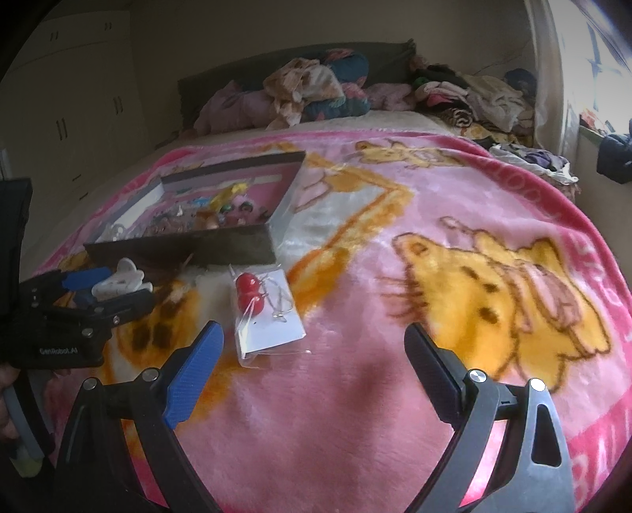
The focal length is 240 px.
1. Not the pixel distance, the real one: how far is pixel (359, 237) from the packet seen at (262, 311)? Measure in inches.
about 4.3 inches
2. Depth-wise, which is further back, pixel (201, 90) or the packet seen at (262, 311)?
pixel (201, 90)
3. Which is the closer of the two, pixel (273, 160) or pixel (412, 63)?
pixel (273, 160)
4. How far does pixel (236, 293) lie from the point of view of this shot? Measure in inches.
about 6.6 inches
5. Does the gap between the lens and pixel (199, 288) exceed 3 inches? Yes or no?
yes
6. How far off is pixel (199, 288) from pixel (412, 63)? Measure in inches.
about 81.1 inches
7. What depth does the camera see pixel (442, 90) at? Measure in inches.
about 41.4 inches
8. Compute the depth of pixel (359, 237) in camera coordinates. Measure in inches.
about 8.3 inches
